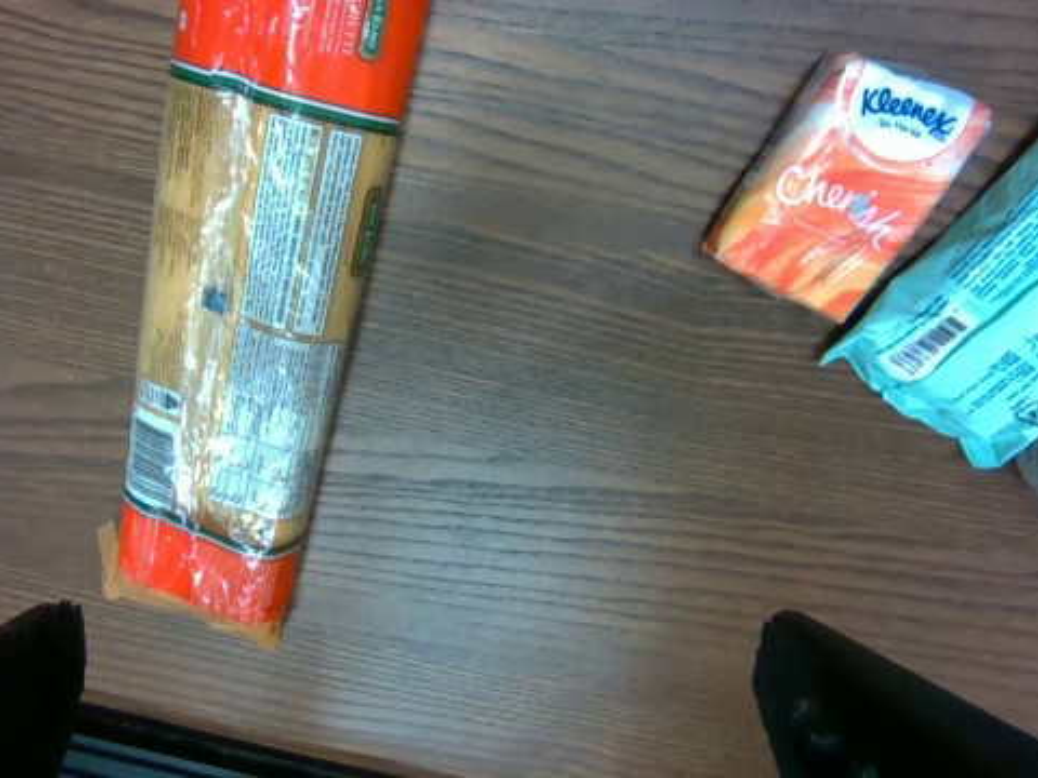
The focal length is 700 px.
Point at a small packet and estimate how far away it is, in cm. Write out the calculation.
Location: (855, 169)
Opposite edges: (776, 133), (917, 226)
Span in pixels = √((917 - 776)² + (226 - 133)²) = 169 px
True span ≈ 5.4 cm
Distance from the camera = focal length × true span / span in pixels = 700 × 5.4 / 169 = 22.4 cm
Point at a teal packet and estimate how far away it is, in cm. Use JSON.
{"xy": [985, 342], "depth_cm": 23.8}
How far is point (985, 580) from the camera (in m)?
0.292
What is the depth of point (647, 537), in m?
0.306
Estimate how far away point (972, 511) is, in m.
0.282
